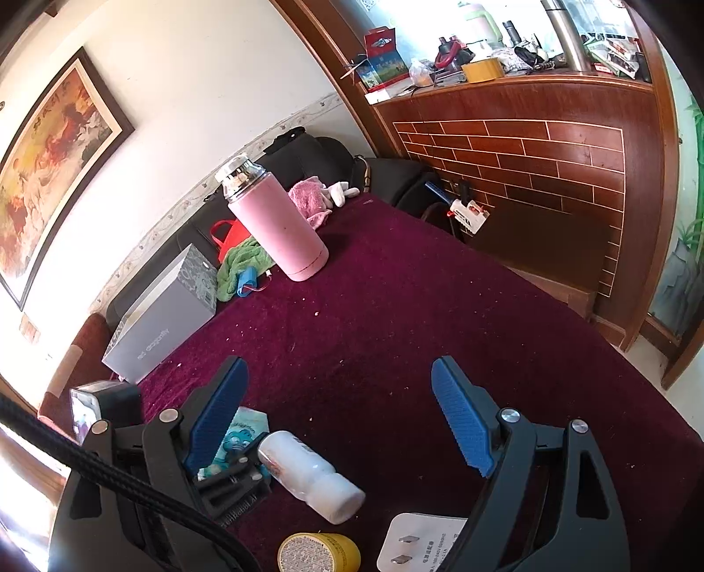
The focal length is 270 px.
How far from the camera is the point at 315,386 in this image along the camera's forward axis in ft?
0.74

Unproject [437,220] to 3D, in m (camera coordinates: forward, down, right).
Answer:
(0.993, -0.270, 0.388)

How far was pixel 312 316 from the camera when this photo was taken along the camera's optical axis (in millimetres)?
298

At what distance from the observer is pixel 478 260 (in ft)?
0.73

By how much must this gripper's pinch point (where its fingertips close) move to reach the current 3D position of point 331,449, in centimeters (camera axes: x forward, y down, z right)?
(4.6, 8.2, -0.6)

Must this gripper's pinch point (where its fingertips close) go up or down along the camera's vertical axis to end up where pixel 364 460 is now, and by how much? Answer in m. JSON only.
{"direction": "down", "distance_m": 0.080}

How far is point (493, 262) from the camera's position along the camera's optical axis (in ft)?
0.70

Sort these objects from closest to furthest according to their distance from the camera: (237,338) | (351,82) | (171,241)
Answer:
(237,338) → (351,82) → (171,241)

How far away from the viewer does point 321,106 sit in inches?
55.09

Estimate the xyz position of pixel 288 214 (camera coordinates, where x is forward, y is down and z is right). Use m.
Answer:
(0.314, -0.090, -0.060)

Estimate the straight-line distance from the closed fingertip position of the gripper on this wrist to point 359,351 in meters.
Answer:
0.10

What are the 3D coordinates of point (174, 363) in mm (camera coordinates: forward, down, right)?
(409, 133, -294)

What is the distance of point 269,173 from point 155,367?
434mm

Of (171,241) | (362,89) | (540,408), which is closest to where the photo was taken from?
(540,408)

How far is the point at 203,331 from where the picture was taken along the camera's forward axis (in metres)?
0.42

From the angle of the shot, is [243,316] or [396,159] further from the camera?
[396,159]

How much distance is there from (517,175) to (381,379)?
0.73 metres

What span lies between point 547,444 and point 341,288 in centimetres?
26.4

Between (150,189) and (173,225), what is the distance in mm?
287

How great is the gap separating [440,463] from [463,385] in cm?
8.6

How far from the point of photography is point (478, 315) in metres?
0.19

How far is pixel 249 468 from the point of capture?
6.02 inches

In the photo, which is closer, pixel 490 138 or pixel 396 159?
pixel 490 138

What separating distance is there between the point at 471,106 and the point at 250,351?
2.553 ft

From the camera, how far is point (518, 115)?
1.462 ft

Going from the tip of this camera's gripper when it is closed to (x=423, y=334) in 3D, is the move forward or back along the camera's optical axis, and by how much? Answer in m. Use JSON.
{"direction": "forward", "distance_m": 0.077}

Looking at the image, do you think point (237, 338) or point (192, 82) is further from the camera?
point (192, 82)
